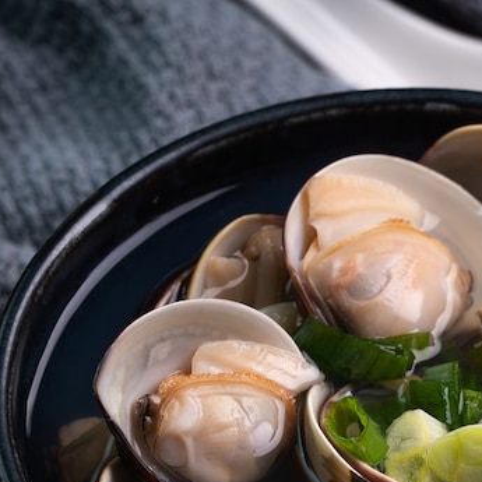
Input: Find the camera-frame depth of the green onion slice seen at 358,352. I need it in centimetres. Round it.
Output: It's roughly 36 centimetres from the lens.
